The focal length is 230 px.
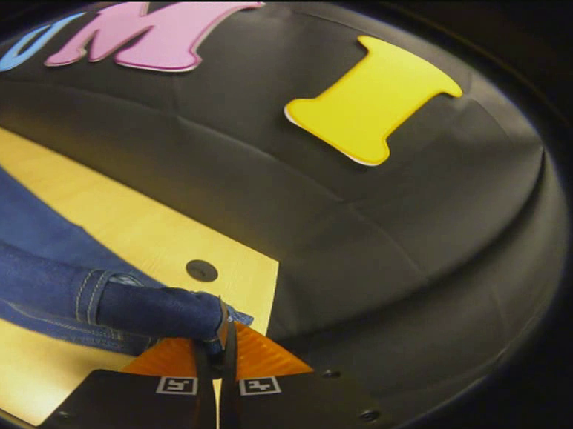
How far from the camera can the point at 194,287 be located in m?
0.422

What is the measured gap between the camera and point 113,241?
0.376m

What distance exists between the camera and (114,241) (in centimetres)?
37.7

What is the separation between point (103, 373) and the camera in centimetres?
3.9

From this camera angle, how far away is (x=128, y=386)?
0.126 feet

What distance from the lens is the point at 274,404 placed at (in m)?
0.046

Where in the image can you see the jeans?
(20,273)
